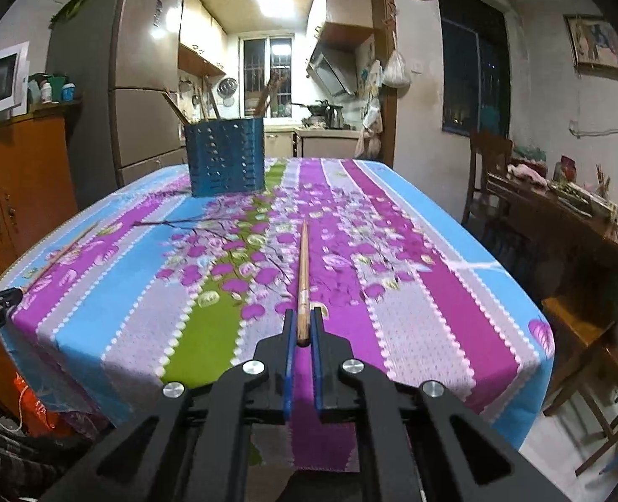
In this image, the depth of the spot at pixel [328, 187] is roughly 489 millimetres.
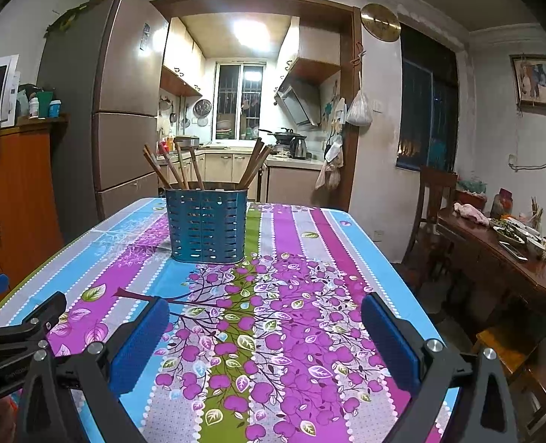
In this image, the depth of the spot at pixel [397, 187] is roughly 1610 millimetres.
